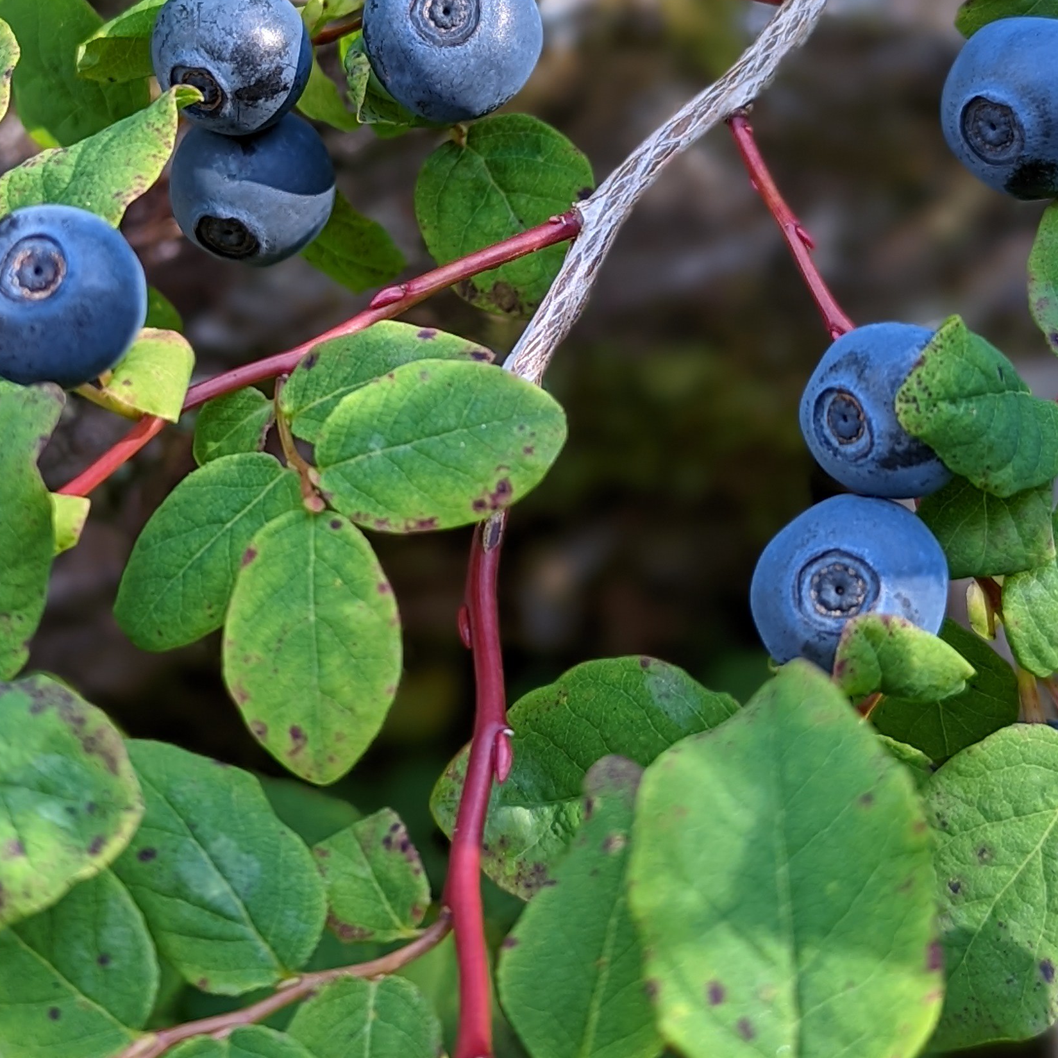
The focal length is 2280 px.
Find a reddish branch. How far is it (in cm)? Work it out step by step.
Location: (788, 227)
Edges: (733, 114), (842, 336)
Span in the image = √((842 − 733)² + (336 − 114)²) = 247 px
Physical span ≈ 1.4 cm
Depth = focal length × physical span ÷ span in the image = 2280 × 1.4 ÷ 247 = 12.9 cm
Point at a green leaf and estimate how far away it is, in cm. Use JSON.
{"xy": [785, 901], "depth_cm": 8.8}
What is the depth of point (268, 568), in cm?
10.5
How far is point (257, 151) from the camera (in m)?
0.128
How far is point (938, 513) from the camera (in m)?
0.117
